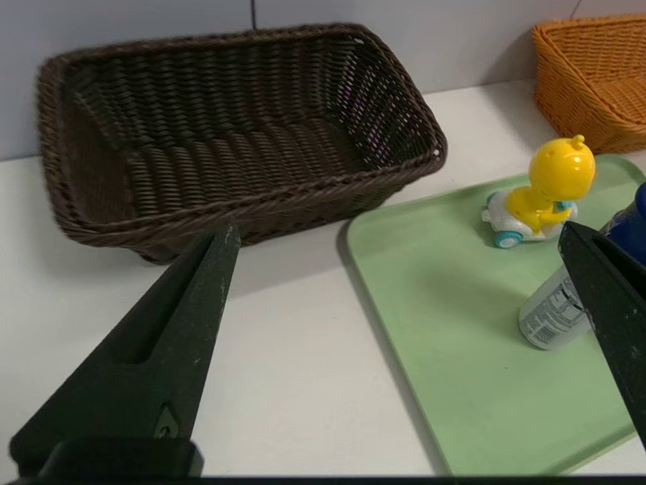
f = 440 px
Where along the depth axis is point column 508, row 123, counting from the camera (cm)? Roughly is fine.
Roughly 54cm.

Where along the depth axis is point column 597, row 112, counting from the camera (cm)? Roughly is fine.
Roughly 44cm.

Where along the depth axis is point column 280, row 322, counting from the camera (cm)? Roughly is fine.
Roughly 37cm.

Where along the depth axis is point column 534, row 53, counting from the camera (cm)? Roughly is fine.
Roughly 56cm.

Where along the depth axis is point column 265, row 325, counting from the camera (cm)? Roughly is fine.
Roughly 37cm.

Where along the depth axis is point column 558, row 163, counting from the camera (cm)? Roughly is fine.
Roughly 34cm.

